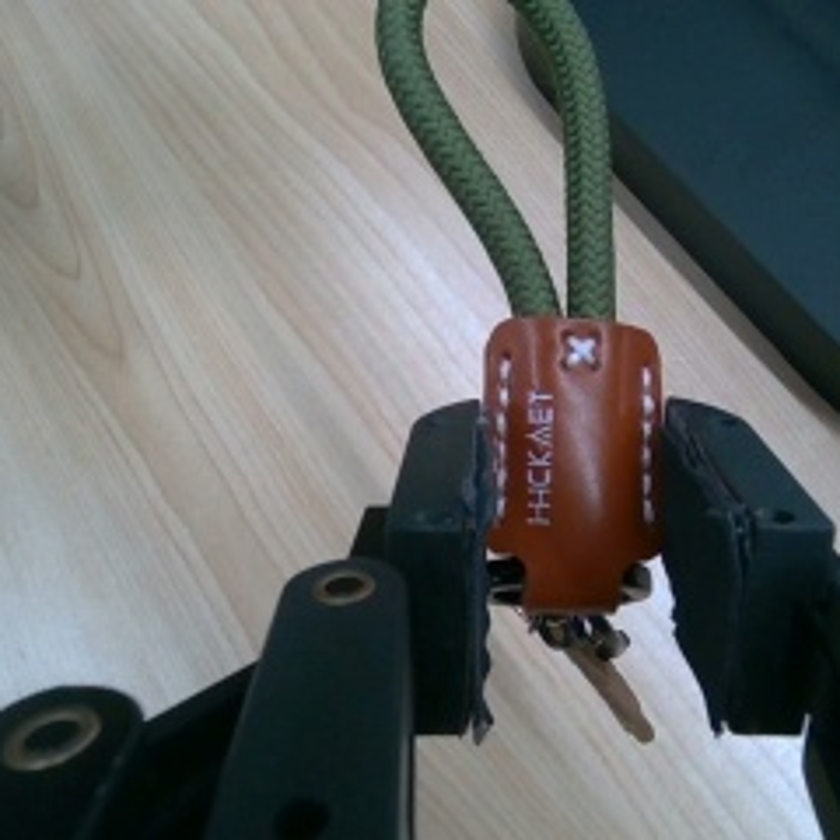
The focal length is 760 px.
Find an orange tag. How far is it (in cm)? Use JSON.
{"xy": [575, 404], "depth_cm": 9.8}
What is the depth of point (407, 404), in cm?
25.7
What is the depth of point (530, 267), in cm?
11.1
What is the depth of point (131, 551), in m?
0.244
